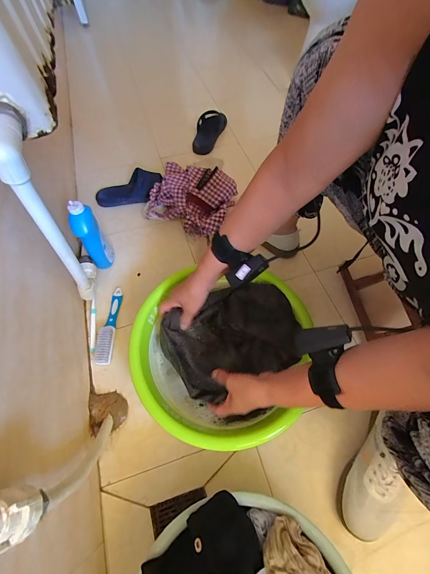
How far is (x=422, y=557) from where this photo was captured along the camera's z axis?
1.409ft

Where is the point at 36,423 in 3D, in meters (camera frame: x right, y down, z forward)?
(-0.248, 0.188, 0.358)

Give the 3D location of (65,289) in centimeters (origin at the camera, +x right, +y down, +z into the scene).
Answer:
(-33.8, 0.6, 58.3)

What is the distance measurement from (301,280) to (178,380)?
0.405 m

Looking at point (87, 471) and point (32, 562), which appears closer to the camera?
point (32, 562)

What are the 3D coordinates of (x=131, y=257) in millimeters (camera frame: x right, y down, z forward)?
(-228, -80, 707)

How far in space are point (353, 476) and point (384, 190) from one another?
0.475 meters

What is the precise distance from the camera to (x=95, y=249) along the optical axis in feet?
2.083

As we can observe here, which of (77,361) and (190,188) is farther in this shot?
(190,188)

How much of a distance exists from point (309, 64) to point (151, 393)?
54.1 cm

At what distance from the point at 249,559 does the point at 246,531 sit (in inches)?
1.01

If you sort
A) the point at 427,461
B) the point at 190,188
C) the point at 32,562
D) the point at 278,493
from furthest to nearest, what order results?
the point at 190,188
the point at 278,493
the point at 32,562
the point at 427,461

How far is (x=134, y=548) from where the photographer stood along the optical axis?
437mm

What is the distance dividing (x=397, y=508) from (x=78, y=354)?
0.647 metres

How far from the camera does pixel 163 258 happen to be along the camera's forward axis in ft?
2.341

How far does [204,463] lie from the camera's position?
502mm

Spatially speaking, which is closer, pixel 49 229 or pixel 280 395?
pixel 280 395

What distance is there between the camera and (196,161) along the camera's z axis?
0.911m

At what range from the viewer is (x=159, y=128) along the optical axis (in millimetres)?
1520

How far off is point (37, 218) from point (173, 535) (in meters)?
0.506

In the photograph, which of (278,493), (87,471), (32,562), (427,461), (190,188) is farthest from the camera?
(190,188)

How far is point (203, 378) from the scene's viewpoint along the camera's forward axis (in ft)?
1.587

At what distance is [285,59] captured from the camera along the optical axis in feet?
5.212
